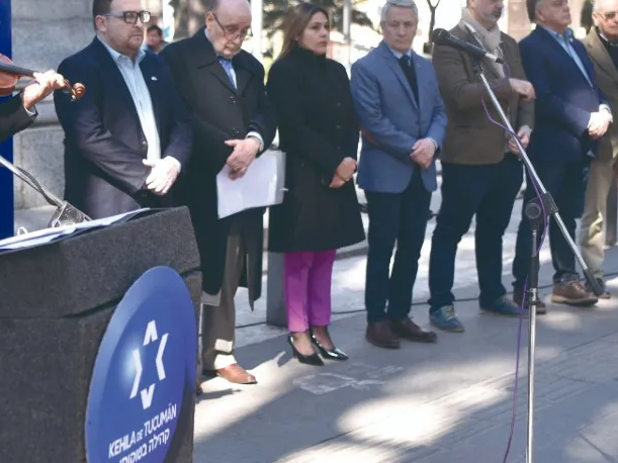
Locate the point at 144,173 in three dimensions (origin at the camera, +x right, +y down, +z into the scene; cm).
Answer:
(-77, -27, 610)

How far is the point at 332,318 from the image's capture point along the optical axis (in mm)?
8564

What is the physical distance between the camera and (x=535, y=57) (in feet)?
28.7

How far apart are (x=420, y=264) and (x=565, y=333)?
234 centimetres

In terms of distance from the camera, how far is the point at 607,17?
29.4 feet

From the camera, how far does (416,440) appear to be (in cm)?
607

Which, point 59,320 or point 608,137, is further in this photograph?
point 608,137

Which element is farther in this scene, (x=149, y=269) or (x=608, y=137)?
(x=608, y=137)

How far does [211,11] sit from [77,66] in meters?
1.03

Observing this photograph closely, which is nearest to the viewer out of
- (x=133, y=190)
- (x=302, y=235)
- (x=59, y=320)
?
(x=59, y=320)

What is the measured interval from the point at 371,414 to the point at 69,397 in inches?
157

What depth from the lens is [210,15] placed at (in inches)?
270

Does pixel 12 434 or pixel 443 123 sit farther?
pixel 443 123

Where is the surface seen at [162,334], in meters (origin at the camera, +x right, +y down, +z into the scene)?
(-0.33, 0.23, 2.93)

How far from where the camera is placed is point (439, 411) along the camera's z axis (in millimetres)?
6523

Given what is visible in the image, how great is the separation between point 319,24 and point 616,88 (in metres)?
2.76

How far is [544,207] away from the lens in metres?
4.74

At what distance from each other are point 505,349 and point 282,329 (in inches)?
53.7

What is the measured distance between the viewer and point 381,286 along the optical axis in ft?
25.7

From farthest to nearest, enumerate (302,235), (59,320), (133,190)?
(302,235) > (133,190) > (59,320)

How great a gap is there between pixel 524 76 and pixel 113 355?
6.41 meters

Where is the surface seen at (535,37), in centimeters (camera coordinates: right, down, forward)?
(149, -128, 880)

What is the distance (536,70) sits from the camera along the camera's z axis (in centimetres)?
872
